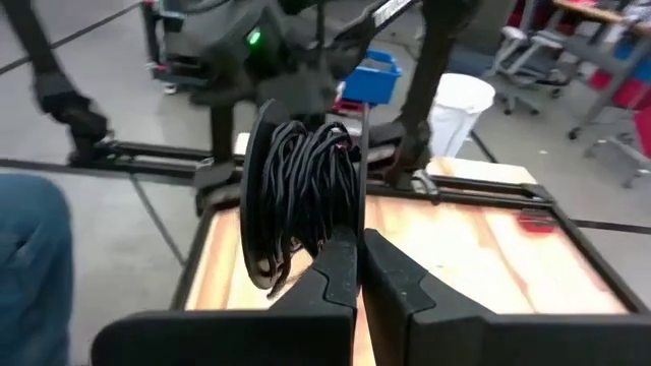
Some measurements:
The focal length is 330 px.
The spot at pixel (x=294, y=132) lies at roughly 132 millimetres from the camera.
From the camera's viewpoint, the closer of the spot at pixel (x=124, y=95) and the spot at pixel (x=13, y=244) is the spot at pixel (x=13, y=244).
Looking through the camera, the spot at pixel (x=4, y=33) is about 2797 millimetres away.
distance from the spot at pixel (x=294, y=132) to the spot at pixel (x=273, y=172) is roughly 20 millimetres
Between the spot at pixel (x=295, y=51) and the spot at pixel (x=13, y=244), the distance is 612 millimetres.
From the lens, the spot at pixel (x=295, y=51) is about 294 millimetres away.
